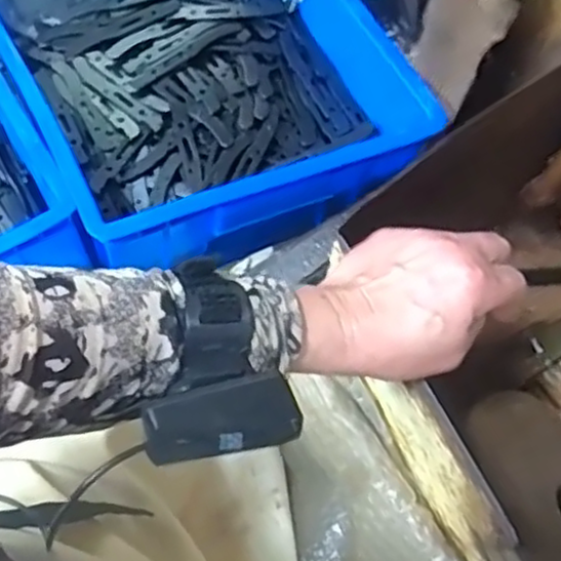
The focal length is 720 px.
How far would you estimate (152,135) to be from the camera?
676 mm

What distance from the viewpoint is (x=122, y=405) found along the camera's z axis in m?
0.332

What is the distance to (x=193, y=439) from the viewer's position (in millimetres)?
325

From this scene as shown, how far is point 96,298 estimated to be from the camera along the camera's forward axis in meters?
0.311

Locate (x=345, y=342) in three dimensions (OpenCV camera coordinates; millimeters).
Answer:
(32, 33, 385)

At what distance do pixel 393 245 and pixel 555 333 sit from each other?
22.7 cm

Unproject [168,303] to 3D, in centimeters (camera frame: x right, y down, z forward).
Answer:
(-5.3, 1.1, 33.2)

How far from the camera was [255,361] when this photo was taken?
1.163 feet

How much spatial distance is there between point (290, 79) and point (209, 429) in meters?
0.476

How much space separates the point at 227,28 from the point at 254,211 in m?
0.235

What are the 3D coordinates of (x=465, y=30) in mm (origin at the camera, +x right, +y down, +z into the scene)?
(132, -183, 573)

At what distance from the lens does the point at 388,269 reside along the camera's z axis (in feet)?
1.346

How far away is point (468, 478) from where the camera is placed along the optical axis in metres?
0.419

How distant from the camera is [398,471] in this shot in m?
0.522

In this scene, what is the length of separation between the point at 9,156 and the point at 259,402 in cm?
47.2

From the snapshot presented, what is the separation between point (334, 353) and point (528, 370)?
9.92 inches

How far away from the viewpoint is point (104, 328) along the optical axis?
0.308m

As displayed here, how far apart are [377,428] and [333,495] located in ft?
0.280
